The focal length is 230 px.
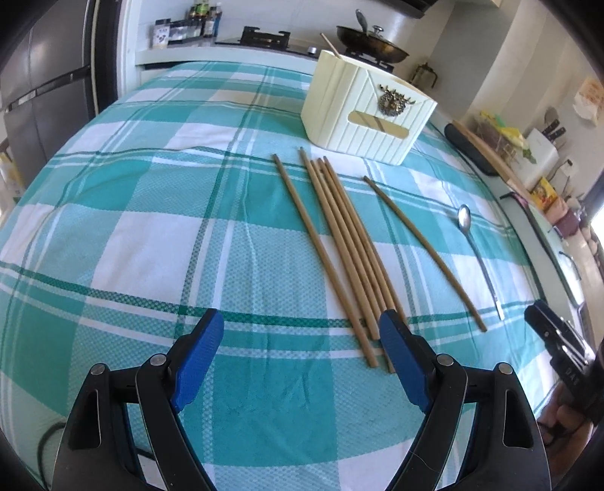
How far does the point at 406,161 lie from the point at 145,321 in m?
0.420

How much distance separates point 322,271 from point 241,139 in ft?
0.633

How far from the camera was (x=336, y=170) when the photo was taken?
10.51 inches

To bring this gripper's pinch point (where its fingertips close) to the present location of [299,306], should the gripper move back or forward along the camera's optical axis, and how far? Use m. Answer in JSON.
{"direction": "forward", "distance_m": 0.026}

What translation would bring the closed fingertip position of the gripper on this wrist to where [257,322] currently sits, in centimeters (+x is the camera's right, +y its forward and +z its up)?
(-2.7, 1.2, -1.2)

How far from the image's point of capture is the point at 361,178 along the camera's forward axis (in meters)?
0.273

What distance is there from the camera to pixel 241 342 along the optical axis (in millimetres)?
131

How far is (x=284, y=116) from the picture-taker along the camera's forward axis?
1.082 feet

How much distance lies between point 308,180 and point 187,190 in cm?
12.4

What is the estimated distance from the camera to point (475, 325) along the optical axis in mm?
186

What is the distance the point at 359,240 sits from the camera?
8.00 inches

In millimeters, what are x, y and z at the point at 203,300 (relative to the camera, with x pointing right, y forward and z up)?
(-62, 140, -32)

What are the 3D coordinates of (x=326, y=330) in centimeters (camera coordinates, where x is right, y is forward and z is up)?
(1.8, 15.1, -5.4)

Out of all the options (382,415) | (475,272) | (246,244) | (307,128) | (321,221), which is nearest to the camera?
(382,415)

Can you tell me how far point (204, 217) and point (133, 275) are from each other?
2.92 inches

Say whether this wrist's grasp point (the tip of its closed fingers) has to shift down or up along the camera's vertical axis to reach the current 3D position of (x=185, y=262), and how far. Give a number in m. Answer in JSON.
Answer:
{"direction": "up", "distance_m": 0.026}

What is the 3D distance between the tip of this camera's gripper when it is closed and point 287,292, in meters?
0.032

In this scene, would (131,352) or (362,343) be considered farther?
(362,343)

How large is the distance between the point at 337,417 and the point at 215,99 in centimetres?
45.2

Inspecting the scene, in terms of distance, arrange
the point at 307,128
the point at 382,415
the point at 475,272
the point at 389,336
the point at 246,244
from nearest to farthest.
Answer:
the point at 389,336 < the point at 382,415 < the point at 246,244 < the point at 475,272 < the point at 307,128

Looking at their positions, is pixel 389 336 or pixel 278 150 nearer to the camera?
pixel 389 336

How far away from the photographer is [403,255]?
0.212m

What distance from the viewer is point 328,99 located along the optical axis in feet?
0.793

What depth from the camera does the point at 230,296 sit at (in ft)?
0.482

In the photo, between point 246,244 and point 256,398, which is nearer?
point 256,398

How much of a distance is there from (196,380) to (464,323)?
0.768 ft

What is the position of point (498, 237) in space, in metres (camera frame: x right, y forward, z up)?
(0.373, 0.319, 0.023)
